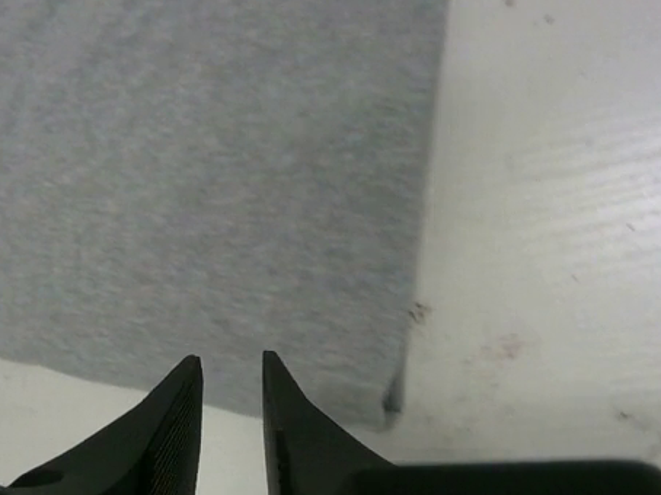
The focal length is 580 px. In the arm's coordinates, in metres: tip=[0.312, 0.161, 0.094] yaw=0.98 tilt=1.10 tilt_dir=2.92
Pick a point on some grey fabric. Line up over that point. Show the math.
Grey fabric: pixel (149, 152)
Going straight down, the gripper lands at: (359, 361)
Error right in the picture ≈ -0.104 m
Error up in the picture ≈ 0.101 m
Picture right, in the arm's axes = (cos(yaw), sin(yaw)) = (cos(0.98), sin(0.98)) = (0.557, 0.830)
Picture up, in the arm's axes = (-sin(yaw), cos(yaw)) = (-0.830, 0.557)
Move = error right * picture right + error up * picture up = -0.104 * (0.557, 0.830) + 0.101 * (-0.830, 0.557) = (-0.142, -0.030) m
New position = tip + move = (0.312, 0.161) + (-0.142, -0.030) = (0.170, 0.131) m
Length of the move = sqrt((-0.142)^2 + (-0.030)^2) = 0.145 m
Lined up already (within 0.02 m)? 0.145 >= 0.02, so no
